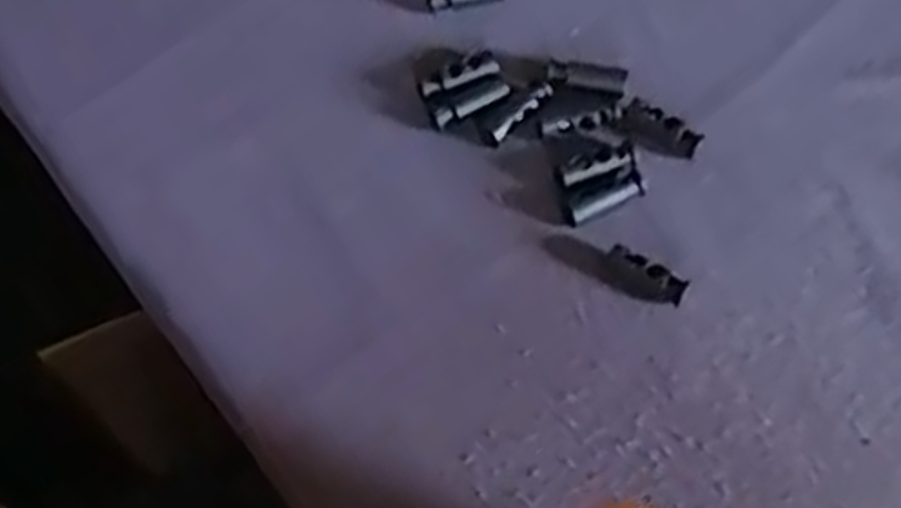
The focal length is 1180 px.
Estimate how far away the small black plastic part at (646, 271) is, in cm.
33.2
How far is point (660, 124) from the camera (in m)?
0.344
